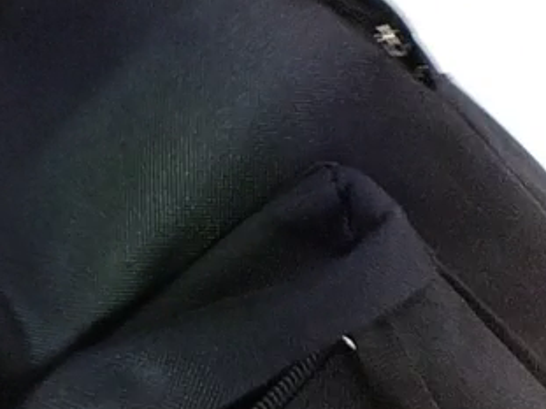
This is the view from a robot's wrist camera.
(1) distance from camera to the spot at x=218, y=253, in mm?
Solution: Its depth is about 171 millimeters.
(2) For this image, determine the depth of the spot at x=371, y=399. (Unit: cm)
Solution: Maybe 14.8 centimeters.
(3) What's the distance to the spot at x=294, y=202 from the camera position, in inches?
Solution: Close to 6.9 inches.
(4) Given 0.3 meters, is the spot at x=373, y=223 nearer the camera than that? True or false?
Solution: true
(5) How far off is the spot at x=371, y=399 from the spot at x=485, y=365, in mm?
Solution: That's roughly 35 millimeters.
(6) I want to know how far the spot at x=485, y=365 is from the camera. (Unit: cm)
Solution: The depth is 15.7 centimeters.
